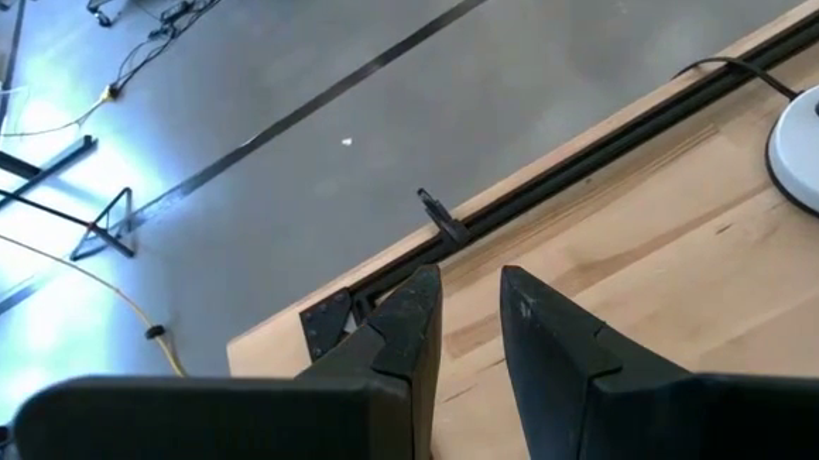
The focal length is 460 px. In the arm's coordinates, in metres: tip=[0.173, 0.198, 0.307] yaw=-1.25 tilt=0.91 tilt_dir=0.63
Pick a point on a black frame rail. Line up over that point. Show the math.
Black frame rail: at (355, 298)
Going straight down, the gripper lands at: (587, 409)
Gap right in the image ≈ -0.211 m
Gap up in the image ≈ 0.111 m
Image right, in the arm's axes = (cos(yaw), sin(yaw)) = (cos(-1.25), sin(-1.25)) = (0.315, -0.949)
Image up, in the arm's axes = (-sin(yaw), cos(yaw)) = (0.949, 0.315)
Move = gap right × image right + gap up × image up = -0.211 × (0.315, -0.949) + 0.111 × (0.949, 0.315) = (0.039, 0.235) m
New position = tip + move = (0.173, 0.198) + (0.039, 0.235) = (0.212, 0.433) m
Length of the move = √(0.039² + 0.235²) = 0.238 m
Lined up before moving (within 0.02 m)? 0.238 ≥ 0.02, so no
